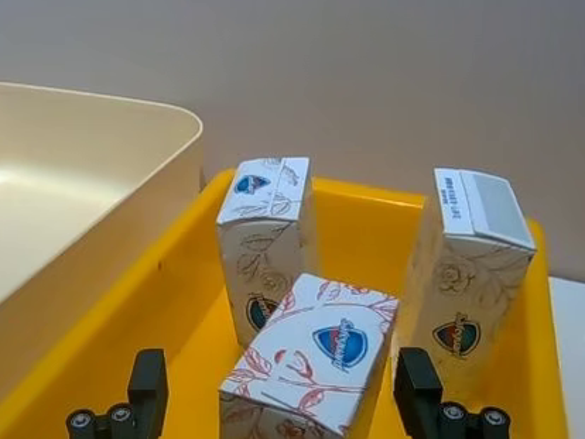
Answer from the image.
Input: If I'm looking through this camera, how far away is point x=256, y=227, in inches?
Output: 8.8 in.
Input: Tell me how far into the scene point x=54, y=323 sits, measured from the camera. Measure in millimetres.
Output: 241 mm.
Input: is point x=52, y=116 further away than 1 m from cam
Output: No.
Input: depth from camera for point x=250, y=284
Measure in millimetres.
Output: 237 mm.
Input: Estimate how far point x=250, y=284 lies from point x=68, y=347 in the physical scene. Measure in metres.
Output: 0.078 m.
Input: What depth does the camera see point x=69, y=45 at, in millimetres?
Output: 416 mm.
